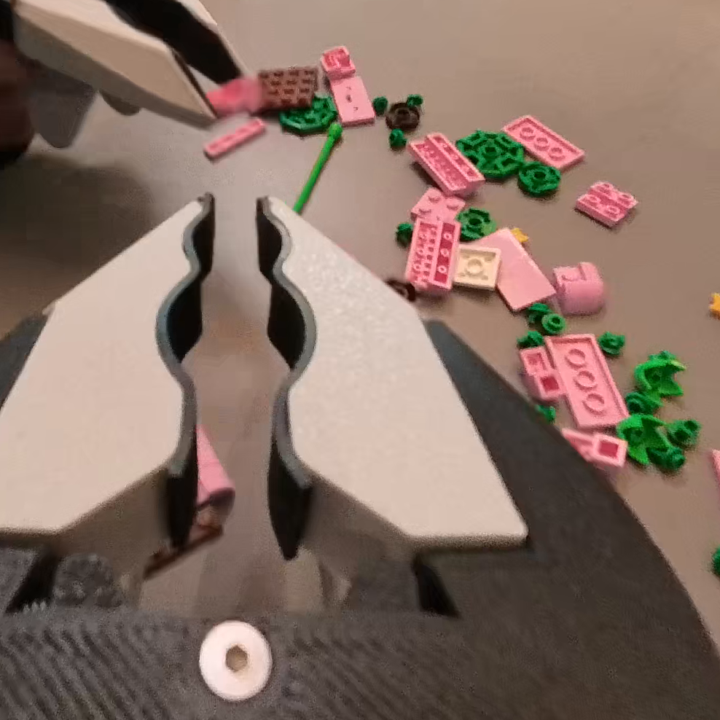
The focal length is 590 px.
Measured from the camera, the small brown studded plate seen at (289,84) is eleven inches away.
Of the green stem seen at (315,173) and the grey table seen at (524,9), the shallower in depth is the green stem.
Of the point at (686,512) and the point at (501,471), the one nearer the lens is the point at (501,471).
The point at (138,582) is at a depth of seven inches.
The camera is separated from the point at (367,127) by eleven inches.
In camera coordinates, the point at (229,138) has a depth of ten inches.
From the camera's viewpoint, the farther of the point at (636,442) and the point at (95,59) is the point at (636,442).
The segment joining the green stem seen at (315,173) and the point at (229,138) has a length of two inches.
